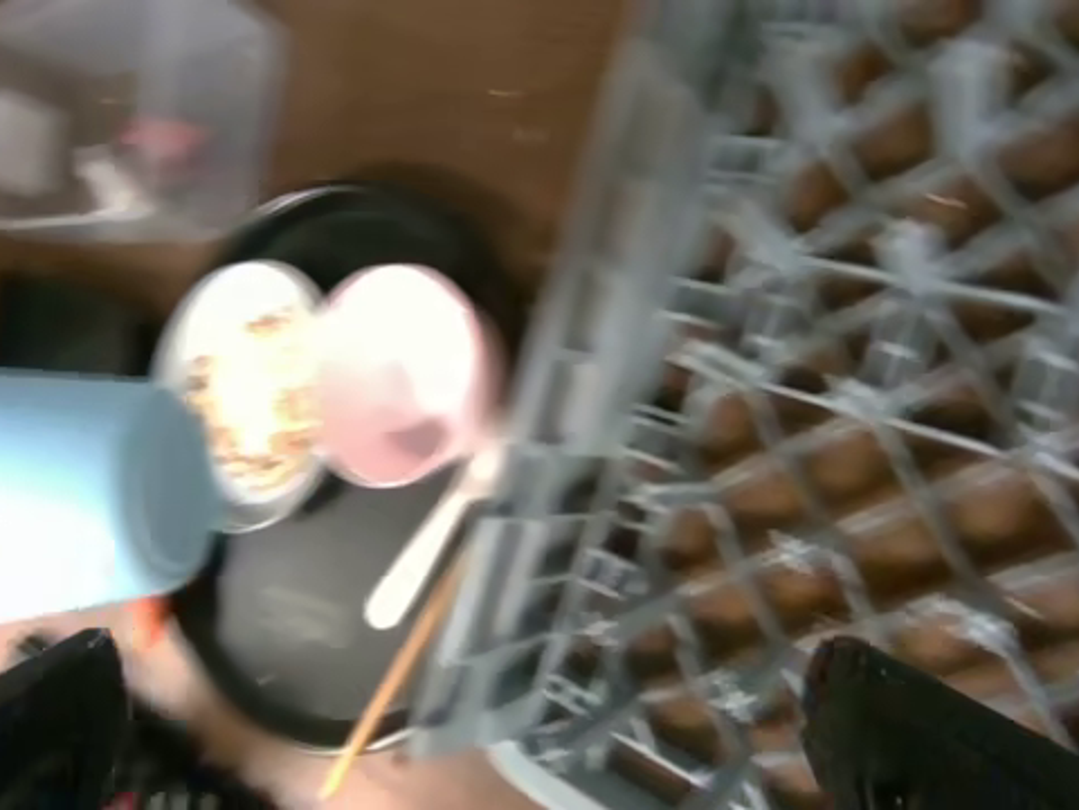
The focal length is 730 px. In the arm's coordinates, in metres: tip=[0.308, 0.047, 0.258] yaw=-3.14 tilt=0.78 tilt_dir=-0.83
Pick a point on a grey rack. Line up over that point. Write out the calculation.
Grey rack: pixel (857, 370)
Spot straight below the gripper: (812, 550)
Offset right in the picture ≈ 0.022 m
Offset up in the picture ≈ 0.075 m
Picture right, in the arm's axes = (cos(yaw), sin(yaw)) = (cos(-3.14), sin(-3.14)) = (-1.000, -0.002)
Picture up, in the arm's axes = (-sin(yaw), cos(yaw)) = (0.002, -1.000)
Move = offset right × picture right + offset up × picture up = 0.022 × (-1.000, -0.002) + 0.075 × (0.002, -1.000) = (-0.022, -0.075) m
New position = tip + move = (0.308, 0.047) + (-0.022, -0.075) = (0.286, -0.028) m
Distance to move = √((-0.022)² + (-0.075)²) = 0.078 m
Lined up before moving (within 0.02 m)? 0.078 ≥ 0.02, so no
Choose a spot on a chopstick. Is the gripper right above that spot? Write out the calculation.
Chopstick: pixel (416, 642)
Spot straight below the gripper: (812, 550)
Offset right in the picture ≈ -0.203 m
Offset up in the picture ≈ -0.060 m
Picture right, in the arm's axes = (cos(yaw), sin(yaw)) = (cos(-3.14), sin(-3.14)) = (-1.000, -0.002)
Picture up, in the arm's axes = (-sin(yaw), cos(yaw)) = (0.002, -1.000)
Move = offset right × picture right + offset up × picture up = -0.203 × (-1.000, -0.002) + (-0.060) × (0.002, -1.000) = (0.203, 0.060) m
New position = tip + move = (0.308, 0.047) + (0.203, 0.060) = (0.511, 0.107) m
Distance to move = √(0.203² + 0.060²) = 0.212 m
Lined up (within 0.02 m)? 0.212 ≥ 0.02, so no
